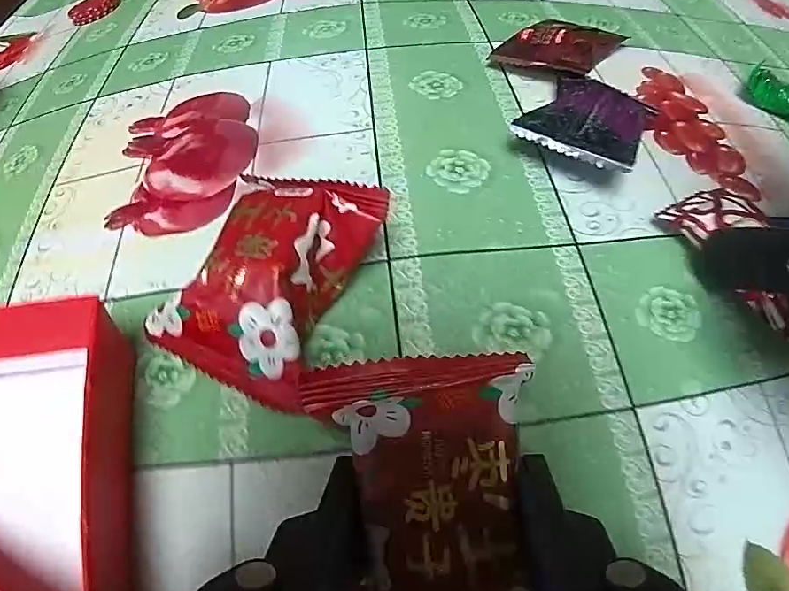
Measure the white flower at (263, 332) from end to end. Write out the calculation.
Physical span ≈ 1.9 cm
Opposite edges: (257, 304), (275, 379)
Span in the image = √((275 - 257)² + (379 - 304)²) = 77 px
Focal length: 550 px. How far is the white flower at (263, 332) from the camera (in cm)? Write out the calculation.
Distance from the camera = focal length × physical span / span in the image = 550 × 1.9 / 77 = 13.6 cm
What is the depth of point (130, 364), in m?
0.141
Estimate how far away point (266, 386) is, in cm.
13.3
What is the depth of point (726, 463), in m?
0.133
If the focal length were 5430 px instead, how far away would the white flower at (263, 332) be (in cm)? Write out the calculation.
Distance from the camera = focal length × physical span / span in the image = 5430 × 1.9 / 77 = 134.0 cm
